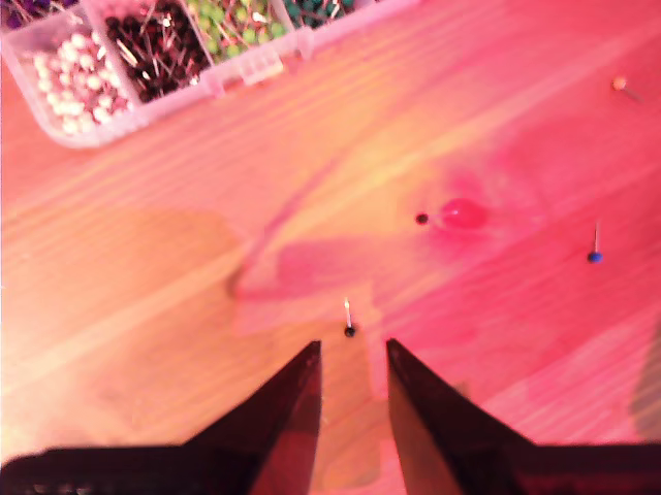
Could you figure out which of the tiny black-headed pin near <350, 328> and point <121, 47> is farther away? The tiny black-headed pin near <350, 328>
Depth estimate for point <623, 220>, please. 0.171 meters
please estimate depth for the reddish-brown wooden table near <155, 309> 0.156 meters
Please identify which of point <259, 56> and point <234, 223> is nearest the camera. Point <259, 56>
